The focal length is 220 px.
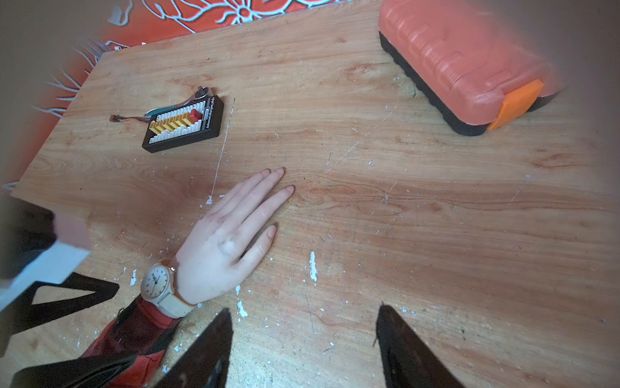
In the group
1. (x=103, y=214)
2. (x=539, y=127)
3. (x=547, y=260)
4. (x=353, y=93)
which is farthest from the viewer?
(x=103, y=214)

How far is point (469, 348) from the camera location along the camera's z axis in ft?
0.60

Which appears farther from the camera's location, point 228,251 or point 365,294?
point 228,251

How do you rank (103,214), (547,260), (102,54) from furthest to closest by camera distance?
(102,54), (103,214), (547,260)

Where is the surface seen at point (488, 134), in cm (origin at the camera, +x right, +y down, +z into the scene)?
(18.7, -5.8, 23.9)

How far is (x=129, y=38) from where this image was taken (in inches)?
24.23

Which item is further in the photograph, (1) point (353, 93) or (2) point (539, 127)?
(1) point (353, 93)

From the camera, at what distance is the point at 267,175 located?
287mm

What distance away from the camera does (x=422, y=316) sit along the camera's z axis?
0.20 metres

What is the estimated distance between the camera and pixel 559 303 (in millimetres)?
177

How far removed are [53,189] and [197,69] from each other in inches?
14.75

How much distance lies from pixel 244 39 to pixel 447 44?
0.38 meters

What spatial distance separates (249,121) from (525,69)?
0.32 metres

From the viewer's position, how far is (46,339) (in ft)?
1.01

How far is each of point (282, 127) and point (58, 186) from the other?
1.620 feet

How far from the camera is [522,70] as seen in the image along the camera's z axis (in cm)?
19.4

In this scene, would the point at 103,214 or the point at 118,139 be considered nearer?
the point at 103,214

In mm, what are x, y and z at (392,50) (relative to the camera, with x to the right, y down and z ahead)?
(107, -175, 295)

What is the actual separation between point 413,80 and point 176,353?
40.8 cm

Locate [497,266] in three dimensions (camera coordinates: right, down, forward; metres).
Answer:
(0.159, 0.058, 0.196)

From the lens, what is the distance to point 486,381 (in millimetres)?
173

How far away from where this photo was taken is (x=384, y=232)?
232 millimetres
